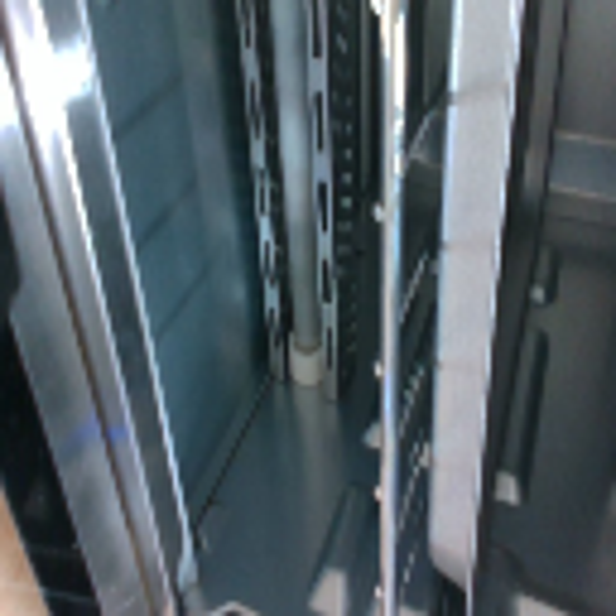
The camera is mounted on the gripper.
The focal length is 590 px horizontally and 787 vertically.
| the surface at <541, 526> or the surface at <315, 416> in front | the surface at <541, 526> |
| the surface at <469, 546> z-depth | 15.6 centimeters |
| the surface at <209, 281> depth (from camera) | 20.4 centimeters |
